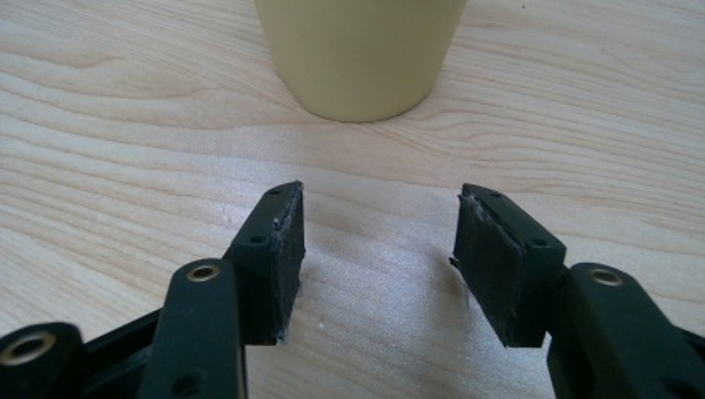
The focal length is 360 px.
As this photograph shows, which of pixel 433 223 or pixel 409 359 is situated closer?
pixel 409 359

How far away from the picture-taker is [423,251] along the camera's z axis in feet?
0.38

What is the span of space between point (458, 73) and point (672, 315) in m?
0.12

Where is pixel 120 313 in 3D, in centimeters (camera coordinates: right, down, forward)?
(-6.8, 3.4, 10.5)

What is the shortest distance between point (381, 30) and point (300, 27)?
0.03 metres

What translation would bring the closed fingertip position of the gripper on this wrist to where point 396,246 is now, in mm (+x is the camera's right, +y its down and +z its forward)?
(6, 9, 4)

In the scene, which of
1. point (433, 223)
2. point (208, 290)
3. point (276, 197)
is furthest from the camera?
point (433, 223)

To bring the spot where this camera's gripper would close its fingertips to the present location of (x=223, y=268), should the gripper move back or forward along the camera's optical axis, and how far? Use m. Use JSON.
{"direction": "back", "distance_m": 0.046}

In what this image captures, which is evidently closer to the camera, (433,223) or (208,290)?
(208,290)

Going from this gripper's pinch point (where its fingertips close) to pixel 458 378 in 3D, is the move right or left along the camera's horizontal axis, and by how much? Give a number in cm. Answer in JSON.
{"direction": "right", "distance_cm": 2.0}

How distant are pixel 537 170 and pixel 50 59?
217mm

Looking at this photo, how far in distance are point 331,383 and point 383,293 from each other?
2.8cm

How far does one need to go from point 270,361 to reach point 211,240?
0.04 metres

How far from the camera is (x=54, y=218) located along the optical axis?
0.12 meters

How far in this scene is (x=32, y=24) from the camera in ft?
0.59

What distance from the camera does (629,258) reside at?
0.376 ft

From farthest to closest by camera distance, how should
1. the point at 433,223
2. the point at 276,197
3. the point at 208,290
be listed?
the point at 433,223, the point at 276,197, the point at 208,290

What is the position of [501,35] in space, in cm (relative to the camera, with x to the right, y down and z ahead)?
(7.3, -8.0, 17.6)

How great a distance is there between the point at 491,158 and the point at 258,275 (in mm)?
100

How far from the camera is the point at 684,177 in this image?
131mm

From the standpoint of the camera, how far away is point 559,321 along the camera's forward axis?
6.8 centimetres

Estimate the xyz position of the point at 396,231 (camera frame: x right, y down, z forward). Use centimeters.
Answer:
(1.5, 1.1, 11.9)

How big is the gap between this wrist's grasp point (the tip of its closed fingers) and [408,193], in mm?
20

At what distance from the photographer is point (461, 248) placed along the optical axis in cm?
11.4

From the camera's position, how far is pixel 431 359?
0.10 meters

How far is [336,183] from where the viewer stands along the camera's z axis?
129 millimetres
